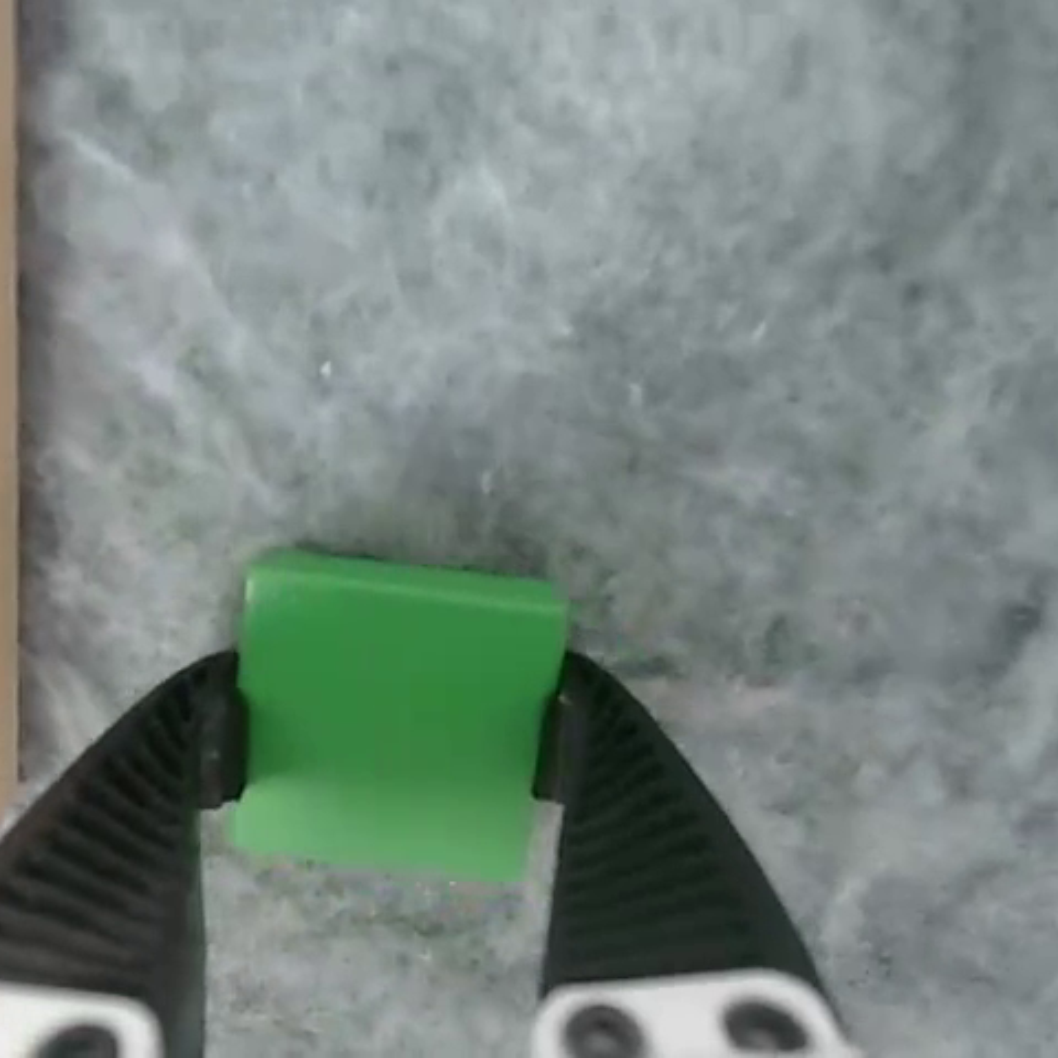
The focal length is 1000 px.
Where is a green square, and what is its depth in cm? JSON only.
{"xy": [397, 684], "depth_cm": 10.6}
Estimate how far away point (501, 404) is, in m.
0.109
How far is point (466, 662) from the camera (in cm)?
10.5
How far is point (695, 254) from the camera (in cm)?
10.4
